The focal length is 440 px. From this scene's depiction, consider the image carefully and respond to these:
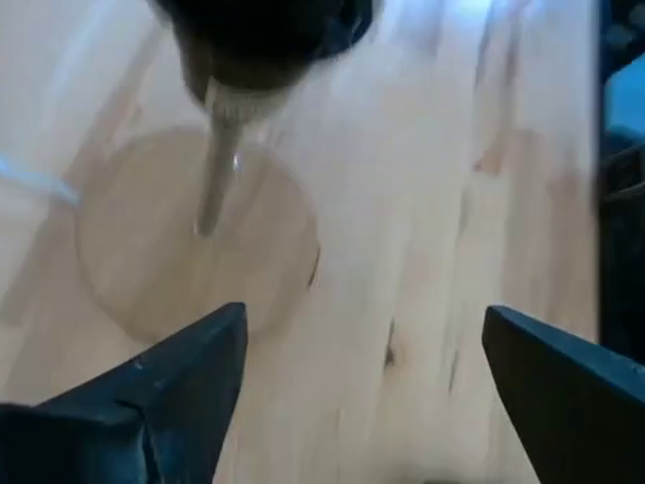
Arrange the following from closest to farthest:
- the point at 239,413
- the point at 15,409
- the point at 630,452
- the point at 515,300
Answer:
the point at 15,409 < the point at 630,452 < the point at 239,413 < the point at 515,300

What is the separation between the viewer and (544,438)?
76 mm

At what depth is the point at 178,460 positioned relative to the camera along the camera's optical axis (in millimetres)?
68

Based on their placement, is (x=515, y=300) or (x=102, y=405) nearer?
(x=102, y=405)

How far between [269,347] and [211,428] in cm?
13.6

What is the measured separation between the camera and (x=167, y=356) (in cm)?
7.3

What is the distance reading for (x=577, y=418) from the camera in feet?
0.223

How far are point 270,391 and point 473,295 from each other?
0.147m

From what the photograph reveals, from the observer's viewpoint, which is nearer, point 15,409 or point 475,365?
point 15,409

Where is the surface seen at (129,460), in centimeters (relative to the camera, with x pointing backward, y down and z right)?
(-5.5, 2.8, -2.5)

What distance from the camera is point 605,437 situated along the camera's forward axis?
0.062 m

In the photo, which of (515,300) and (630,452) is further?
(515,300)

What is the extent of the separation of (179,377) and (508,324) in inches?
2.49

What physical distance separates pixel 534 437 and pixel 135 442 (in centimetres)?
6.8

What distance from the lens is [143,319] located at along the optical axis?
7.84 inches

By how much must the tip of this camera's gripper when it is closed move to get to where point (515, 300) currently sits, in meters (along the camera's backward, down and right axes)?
(-0.180, 0.019, 0.120)

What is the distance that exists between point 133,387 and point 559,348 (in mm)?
70

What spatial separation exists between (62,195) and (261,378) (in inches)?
5.55

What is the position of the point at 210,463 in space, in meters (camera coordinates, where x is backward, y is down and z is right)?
(-0.082, 0.042, -0.022)

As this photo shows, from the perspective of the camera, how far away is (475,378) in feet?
0.832

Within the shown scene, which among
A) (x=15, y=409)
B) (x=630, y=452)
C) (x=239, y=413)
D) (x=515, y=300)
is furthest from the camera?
(x=515, y=300)

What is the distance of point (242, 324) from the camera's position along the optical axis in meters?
0.100

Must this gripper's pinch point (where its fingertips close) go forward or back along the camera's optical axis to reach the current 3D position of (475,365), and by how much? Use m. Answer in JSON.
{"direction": "forward", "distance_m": 0.148}

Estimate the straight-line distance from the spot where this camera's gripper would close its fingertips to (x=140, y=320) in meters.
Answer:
0.129

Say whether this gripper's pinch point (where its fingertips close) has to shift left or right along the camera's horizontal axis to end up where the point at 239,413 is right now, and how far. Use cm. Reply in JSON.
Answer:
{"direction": "left", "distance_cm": 4.6}

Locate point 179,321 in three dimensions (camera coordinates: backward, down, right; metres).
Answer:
(-0.204, 0.038, -0.068)

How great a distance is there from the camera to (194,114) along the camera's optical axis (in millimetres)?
269
